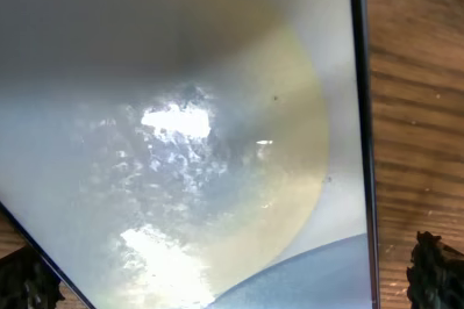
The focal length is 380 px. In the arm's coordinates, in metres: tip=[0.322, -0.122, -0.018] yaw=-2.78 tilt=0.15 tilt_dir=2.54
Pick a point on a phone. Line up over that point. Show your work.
Phone: pixel (119, 51)
Going straight down, the gripper lands at: (233, 242)
Error right in the image ≈ -0.020 m
Error up in the image ≈ 0.054 m
Image right, in the arm's axes = (cos(yaw), sin(yaw)) = (cos(-2.78), sin(-2.78)) = (-0.935, -0.354)
Image up, in the arm's axes = (-sin(yaw), cos(yaw)) = (0.354, -0.935)
Move = error right × image right + error up × image up = -0.020 × (-0.935, -0.354) + 0.054 × (0.354, -0.935) = (0.038, -0.043) m
Target = tip + move = (0.322, -0.122) + (0.038, -0.043) = (0.360, -0.165) m
Length of the move = √(0.038² + (-0.043)²) = 0.057 m
Lined up to begin with (within 0.02 m)? 0.057 ≥ 0.02, so no
